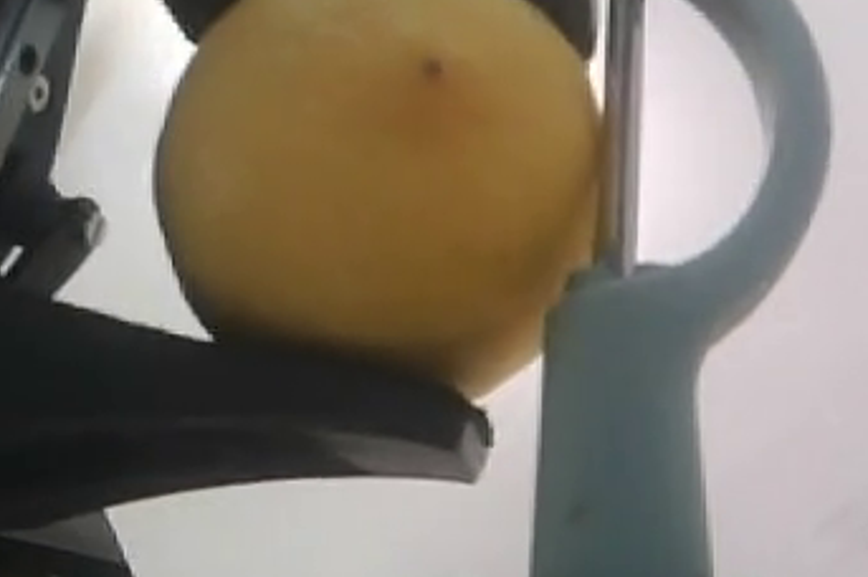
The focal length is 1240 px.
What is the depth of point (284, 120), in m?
0.139
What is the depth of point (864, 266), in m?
0.393
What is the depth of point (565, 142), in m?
0.150
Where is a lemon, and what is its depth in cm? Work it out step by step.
Location: (378, 155)
Endpoints: (171, 108), (596, 211)
Size in the image = sqrt((596 - 171)**2 + (211 - 108)**2) = 437 px
Physical size ~ 5.1 cm
Depth = focal length * physical size / size in the image = 1240 * 5.1 / 437 = 14.5 cm
